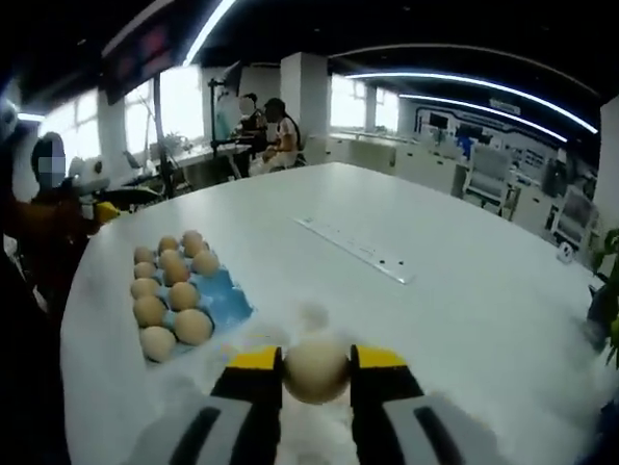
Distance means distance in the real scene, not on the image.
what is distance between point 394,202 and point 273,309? about 0.50 m
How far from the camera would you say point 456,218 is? about 0.52 m
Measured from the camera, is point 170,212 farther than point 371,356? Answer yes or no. yes
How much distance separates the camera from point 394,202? about 0.60 m
